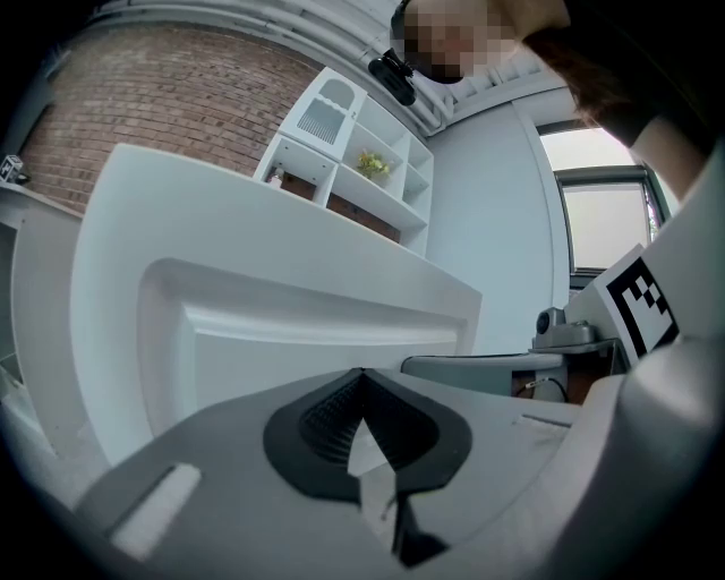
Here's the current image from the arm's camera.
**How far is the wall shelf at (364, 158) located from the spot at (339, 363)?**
approx 1.122 m

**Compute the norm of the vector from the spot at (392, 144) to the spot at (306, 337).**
It's about 1.485 m.

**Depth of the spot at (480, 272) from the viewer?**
Looks like 1.026 m.

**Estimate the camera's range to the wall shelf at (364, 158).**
I'd estimate 0.874 m.

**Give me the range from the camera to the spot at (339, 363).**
About 0.108 m.

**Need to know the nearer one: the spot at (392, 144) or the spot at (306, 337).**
The spot at (306, 337).

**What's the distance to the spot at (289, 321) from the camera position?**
Roughly 0.098 m from the viewpoint.

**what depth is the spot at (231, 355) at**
It's roughly 0.078 m from the lens.

